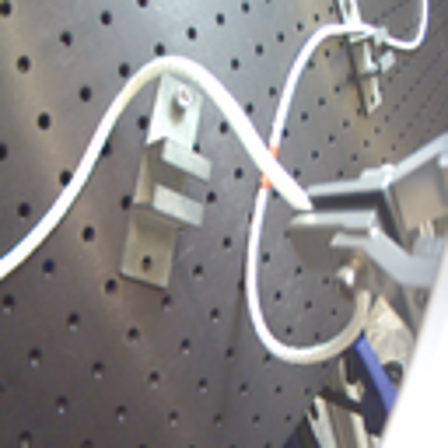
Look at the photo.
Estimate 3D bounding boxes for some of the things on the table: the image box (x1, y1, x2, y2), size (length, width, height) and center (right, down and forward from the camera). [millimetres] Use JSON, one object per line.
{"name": "metal clip bracket", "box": [122, 77, 210, 287], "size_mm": [85, 30, 28], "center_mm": [-27, -17, 190]}

